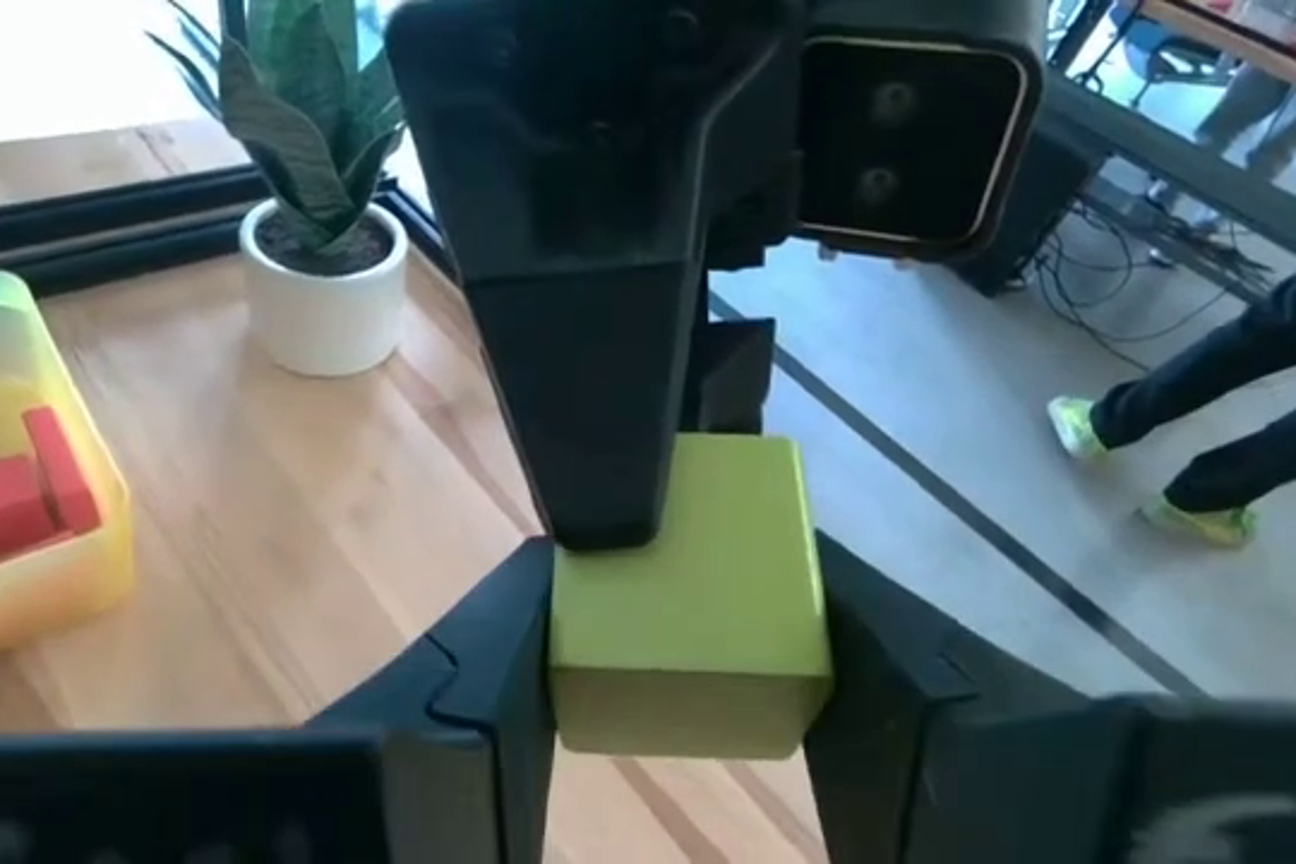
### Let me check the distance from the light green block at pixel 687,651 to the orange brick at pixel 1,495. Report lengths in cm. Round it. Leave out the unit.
38

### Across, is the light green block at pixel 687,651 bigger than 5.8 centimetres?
Nope.

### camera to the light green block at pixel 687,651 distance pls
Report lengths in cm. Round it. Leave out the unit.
8

